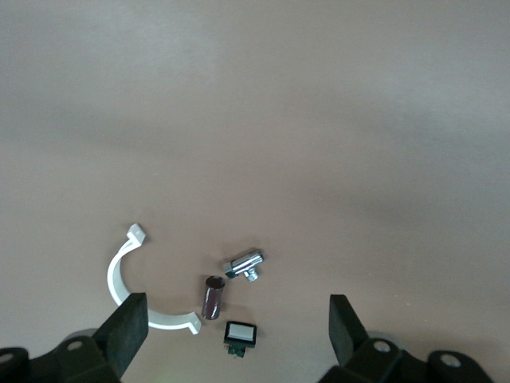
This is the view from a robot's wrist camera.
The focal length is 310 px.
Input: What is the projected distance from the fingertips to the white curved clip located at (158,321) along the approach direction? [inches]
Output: 12.3
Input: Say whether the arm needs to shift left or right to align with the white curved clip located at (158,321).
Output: left
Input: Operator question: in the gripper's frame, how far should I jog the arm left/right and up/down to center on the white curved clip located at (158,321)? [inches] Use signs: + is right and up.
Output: [-5.9, -6.6]
